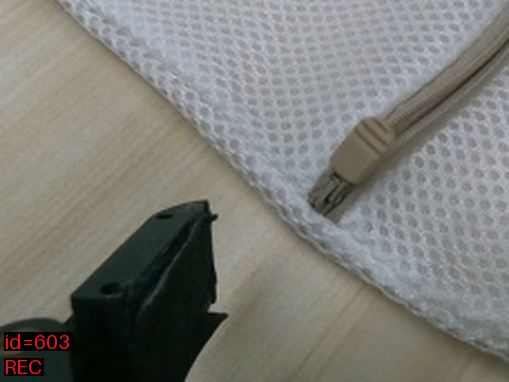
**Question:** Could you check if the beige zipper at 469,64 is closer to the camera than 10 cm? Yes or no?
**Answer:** No.

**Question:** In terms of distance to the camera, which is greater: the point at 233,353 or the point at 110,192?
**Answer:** The point at 110,192.

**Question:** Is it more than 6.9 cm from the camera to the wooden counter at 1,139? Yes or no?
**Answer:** Yes.

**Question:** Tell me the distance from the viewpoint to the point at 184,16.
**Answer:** Roughly 16.9 cm.

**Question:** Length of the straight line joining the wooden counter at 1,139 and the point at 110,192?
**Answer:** Roughly 4.0 cm.

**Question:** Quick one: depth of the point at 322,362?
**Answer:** Roughly 11.6 cm.

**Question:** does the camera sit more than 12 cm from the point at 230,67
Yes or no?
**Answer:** Yes.

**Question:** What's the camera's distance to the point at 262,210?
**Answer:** Roughly 13.6 cm.

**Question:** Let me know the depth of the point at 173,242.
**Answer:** Roughly 8.4 cm.

